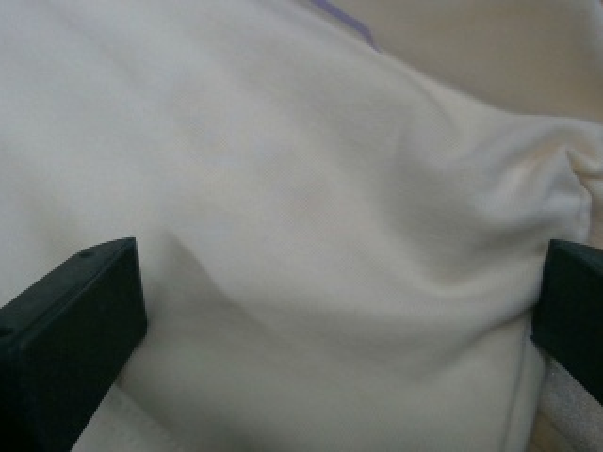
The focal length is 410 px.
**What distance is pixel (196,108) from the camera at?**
131 mm, roughly.

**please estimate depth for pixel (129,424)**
95 mm from the camera.

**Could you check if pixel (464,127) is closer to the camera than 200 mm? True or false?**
true

